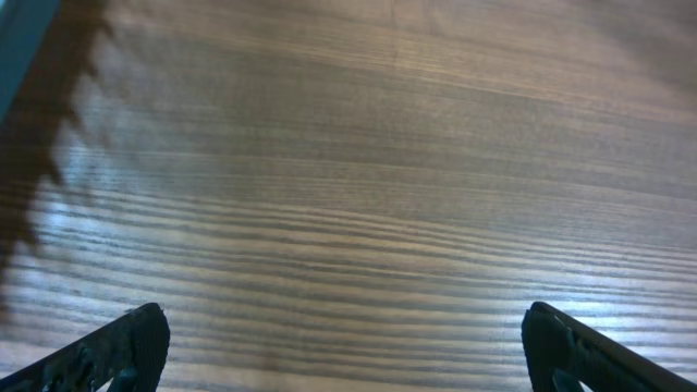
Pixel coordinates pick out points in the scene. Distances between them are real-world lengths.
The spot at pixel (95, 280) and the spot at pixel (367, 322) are 143mm apart.
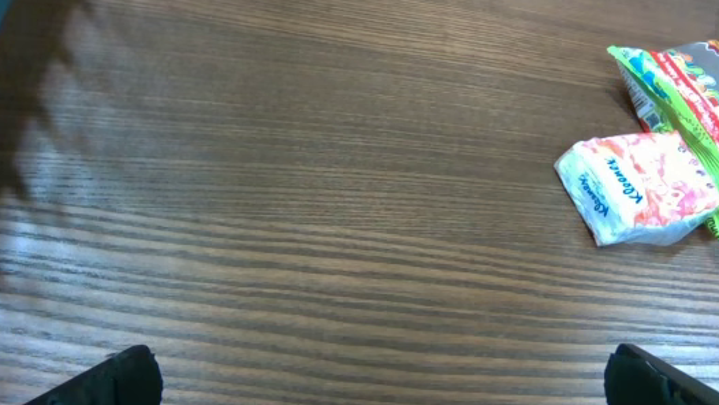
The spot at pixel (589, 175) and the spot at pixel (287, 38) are 186mm apart.
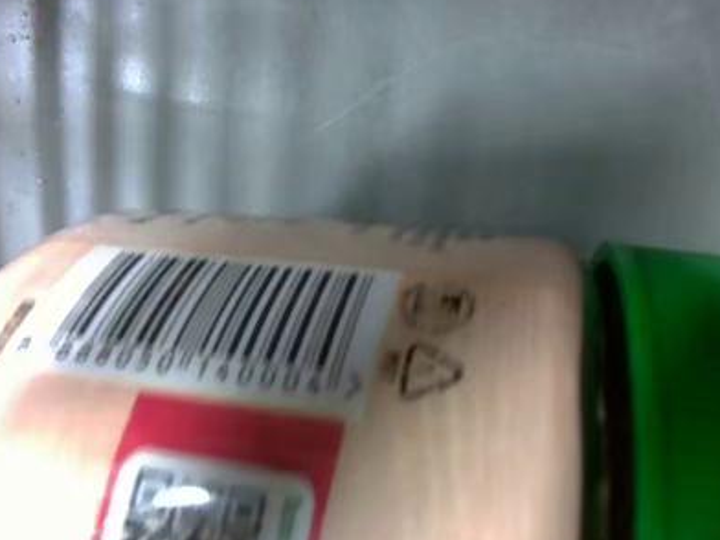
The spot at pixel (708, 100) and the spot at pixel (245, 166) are 72mm apart.
